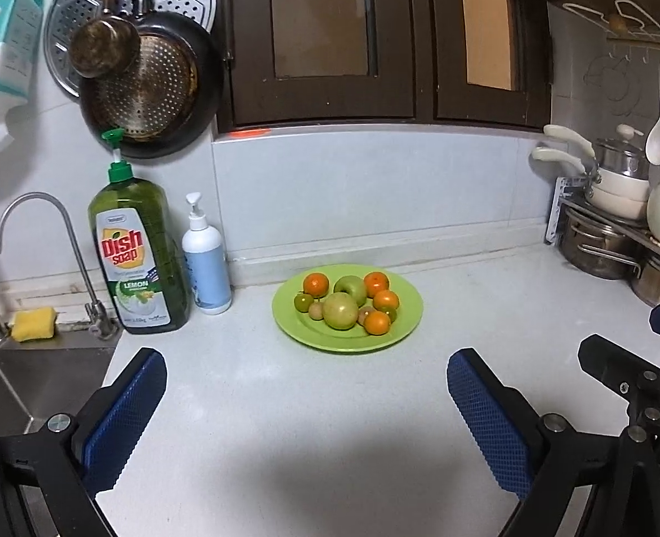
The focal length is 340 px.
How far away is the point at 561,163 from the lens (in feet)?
2.146

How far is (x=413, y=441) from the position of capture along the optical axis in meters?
0.313

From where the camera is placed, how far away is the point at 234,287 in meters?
0.585

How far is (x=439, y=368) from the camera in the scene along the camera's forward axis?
0.404m

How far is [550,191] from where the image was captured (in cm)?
68.2

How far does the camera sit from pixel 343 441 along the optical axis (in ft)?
1.043

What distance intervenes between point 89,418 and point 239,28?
0.595 m

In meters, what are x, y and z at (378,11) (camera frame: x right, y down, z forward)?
(0.098, -0.465, 0.490)

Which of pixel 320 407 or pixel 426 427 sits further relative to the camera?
pixel 320 407

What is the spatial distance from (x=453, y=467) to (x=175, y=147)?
54.4 cm

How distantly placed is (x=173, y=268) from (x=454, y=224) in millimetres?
524

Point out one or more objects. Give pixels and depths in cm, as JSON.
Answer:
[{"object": "white pump bottle", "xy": [206, 260], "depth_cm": 46.3}, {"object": "green bottle", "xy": [139, 260], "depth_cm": 40.2}, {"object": "white counter", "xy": [311, 432], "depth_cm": 32.7}, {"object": "green plate", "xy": [400, 324], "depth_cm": 46.5}]

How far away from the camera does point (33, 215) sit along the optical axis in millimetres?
435

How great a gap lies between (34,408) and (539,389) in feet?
2.314

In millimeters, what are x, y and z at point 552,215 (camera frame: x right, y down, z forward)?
(524, -116, 671)

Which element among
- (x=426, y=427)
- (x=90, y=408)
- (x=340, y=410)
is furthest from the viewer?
(x=340, y=410)

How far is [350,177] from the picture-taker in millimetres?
559

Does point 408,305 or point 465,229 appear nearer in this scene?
point 408,305
